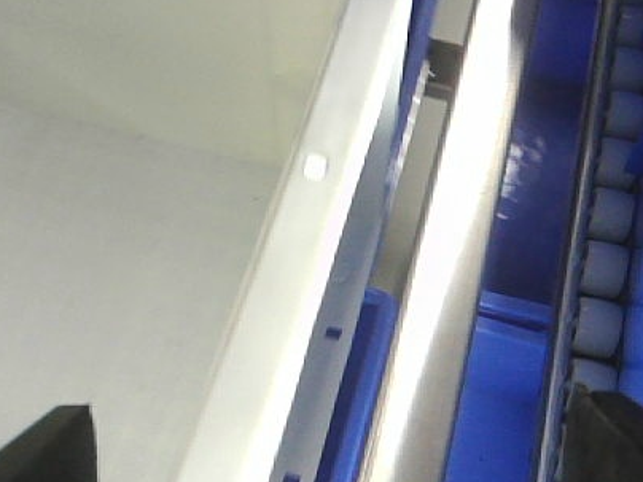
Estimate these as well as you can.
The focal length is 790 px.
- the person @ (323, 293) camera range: no person in view
- steel rail (x, y): (467, 255)
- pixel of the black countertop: no black countertop visible
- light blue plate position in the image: no light blue plate visible
